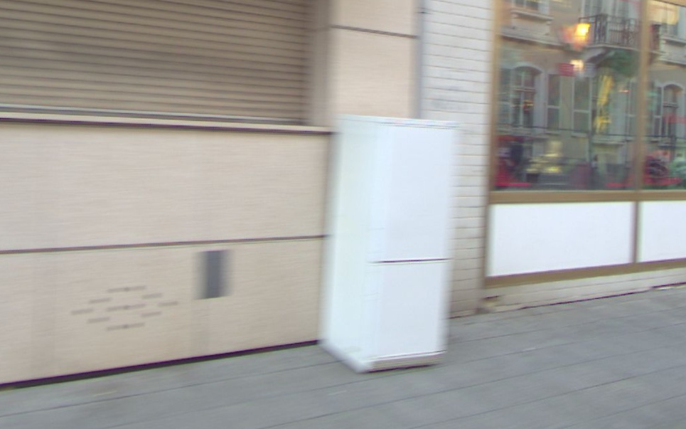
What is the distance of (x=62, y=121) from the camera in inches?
143

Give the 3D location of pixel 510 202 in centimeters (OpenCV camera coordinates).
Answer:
(138, -11, 604)

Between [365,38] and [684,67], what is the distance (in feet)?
16.9

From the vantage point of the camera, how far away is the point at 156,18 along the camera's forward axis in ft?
13.5

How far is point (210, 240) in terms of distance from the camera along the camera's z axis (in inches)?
166

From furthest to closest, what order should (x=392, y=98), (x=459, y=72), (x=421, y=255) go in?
(x=459, y=72), (x=392, y=98), (x=421, y=255)

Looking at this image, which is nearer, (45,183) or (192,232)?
(45,183)

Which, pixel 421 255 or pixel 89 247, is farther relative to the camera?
pixel 421 255

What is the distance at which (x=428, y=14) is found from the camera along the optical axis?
17.3 ft

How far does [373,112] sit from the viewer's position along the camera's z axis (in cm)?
451

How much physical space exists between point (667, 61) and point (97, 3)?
631 cm

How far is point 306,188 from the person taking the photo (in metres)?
4.64

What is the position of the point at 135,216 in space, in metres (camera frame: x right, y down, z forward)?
(-1.18, 0.01, 3.90)

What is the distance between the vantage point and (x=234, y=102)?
4.54 meters

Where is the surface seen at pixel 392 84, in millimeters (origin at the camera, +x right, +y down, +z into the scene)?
(343, -880, 4932)

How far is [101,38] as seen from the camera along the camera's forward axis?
395 centimetres

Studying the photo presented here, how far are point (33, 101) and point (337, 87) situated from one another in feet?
6.35

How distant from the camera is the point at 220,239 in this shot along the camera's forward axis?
426 centimetres

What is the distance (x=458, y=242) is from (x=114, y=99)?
2.97 metres

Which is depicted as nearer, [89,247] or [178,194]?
[89,247]

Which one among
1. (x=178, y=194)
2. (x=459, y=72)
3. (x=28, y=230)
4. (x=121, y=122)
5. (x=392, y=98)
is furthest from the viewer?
(x=459, y=72)

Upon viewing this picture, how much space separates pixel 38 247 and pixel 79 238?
8.6 inches

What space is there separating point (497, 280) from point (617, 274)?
1679 mm
